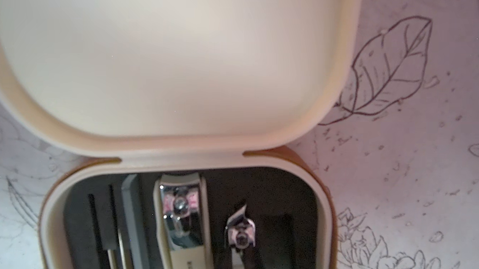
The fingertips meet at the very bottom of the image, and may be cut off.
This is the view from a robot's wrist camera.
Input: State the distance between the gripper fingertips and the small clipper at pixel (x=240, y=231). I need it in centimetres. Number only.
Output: 1.1
